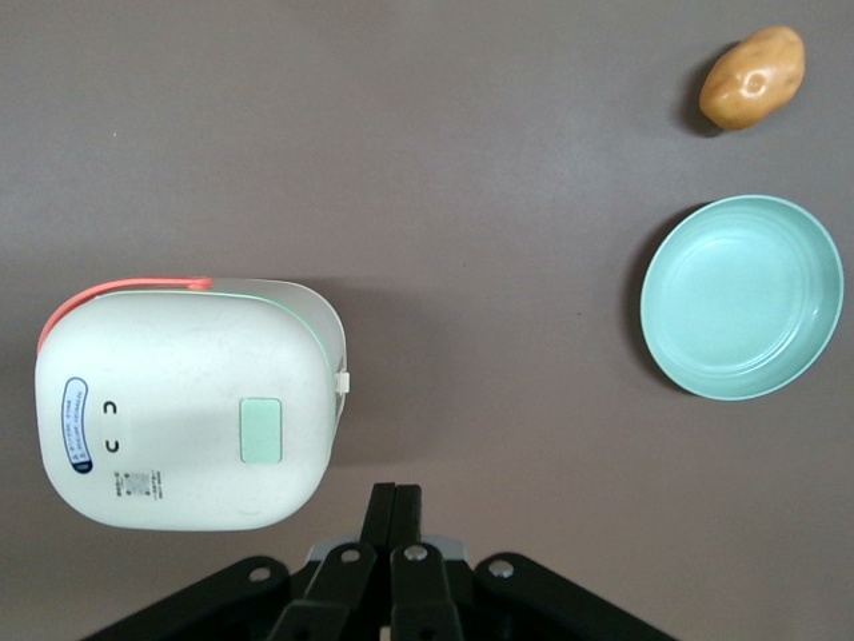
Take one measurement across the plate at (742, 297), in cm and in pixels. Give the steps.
Actual size ~ 20.0 cm
Opposite edges: (741, 195), (741, 399)
Size in the image = 399 - 195 = 204 px
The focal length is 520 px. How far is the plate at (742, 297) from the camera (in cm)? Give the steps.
Distance = focal length * actual size / size in the image = 520 * 20.0 / 204 = 51.0 cm
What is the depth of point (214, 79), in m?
0.458
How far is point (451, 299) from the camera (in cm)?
50.2
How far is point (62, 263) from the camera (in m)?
0.480
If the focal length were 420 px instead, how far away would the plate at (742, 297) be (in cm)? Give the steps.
Distance = focal length * actual size / size in the image = 420 * 20.0 / 204 = 41.2 cm
